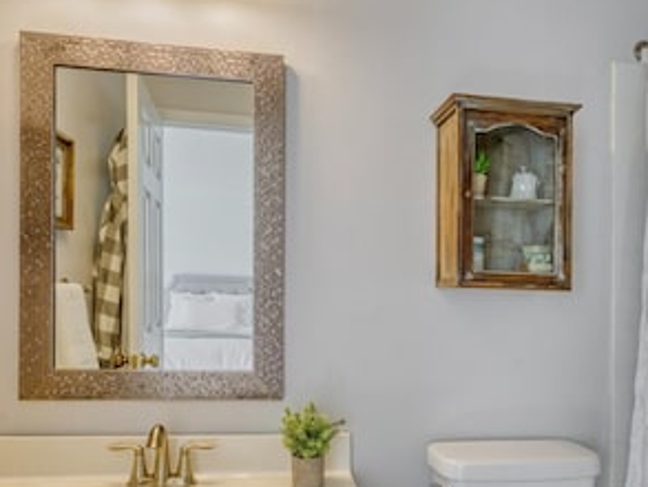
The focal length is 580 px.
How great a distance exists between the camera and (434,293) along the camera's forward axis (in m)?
1.56

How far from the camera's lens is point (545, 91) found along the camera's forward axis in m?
1.62

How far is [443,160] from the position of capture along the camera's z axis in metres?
1.55

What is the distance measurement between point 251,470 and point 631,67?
4.99ft

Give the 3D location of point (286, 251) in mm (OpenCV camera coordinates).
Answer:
(-88, 26, 1541)

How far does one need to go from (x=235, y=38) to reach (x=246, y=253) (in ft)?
1.82

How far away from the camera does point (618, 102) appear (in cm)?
161

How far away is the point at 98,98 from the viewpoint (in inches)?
60.8

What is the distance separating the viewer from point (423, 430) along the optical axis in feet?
5.02

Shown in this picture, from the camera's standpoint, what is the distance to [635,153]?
159 centimetres

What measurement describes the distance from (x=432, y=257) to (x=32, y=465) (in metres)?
1.12

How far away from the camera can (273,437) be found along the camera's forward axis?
149 cm

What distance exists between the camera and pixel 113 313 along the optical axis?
151 cm

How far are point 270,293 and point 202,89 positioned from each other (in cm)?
55

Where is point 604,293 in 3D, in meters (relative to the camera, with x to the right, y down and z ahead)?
(0.81, 0.15, 1.59)

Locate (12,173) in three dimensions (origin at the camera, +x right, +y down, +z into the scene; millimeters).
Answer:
(-751, -163, 1533)

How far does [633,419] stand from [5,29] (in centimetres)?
189

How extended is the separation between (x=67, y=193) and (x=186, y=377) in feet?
1.78
